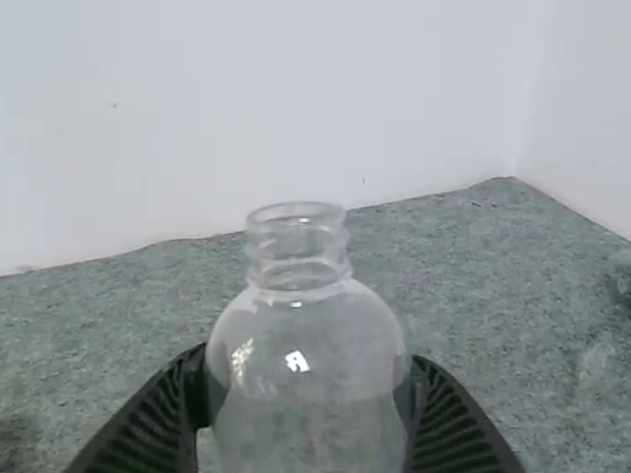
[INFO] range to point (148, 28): 438 millimeters
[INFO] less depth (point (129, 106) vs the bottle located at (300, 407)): the bottle located at (300, 407)
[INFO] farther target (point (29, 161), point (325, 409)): point (29, 161)
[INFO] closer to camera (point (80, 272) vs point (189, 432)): point (189, 432)
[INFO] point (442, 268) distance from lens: 481 millimeters
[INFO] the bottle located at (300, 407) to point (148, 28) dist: 406 millimeters
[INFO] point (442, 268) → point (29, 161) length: 360 millimeters
